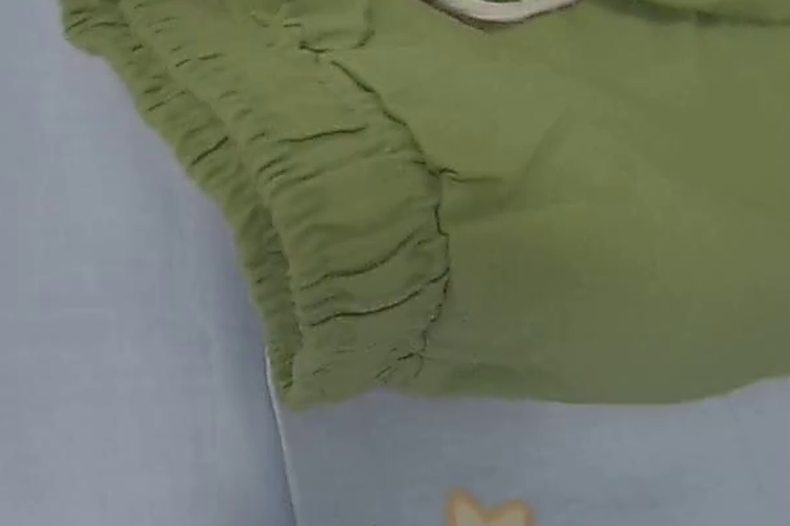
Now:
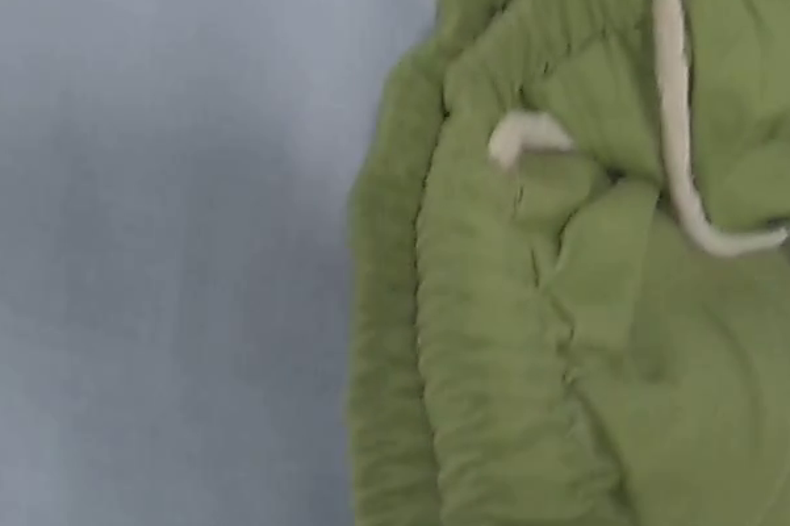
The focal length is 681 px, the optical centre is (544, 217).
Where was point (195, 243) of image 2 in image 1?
out of view
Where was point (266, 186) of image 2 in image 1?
[21, 183]
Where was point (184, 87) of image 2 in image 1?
out of view
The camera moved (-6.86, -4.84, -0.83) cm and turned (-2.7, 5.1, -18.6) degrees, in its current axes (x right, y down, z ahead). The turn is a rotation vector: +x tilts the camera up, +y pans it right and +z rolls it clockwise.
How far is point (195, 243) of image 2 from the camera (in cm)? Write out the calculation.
Match in image 1: out of view, so can't triangulate
Estimated depth ~ 12.0 cm
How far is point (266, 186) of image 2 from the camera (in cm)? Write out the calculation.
Match in image 1: (21, 183)
Lens distortion: too large to triangulate
Estimated depth ~ 13.2 cm
